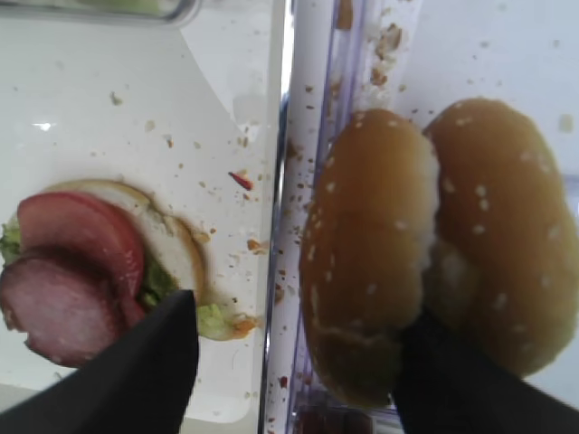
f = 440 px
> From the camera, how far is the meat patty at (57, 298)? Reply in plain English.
Maybe 17.4cm.
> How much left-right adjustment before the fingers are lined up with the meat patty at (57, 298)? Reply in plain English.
About 9.1cm left, I think.
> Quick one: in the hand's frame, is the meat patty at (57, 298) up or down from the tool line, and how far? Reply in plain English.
Go 2.4cm down.
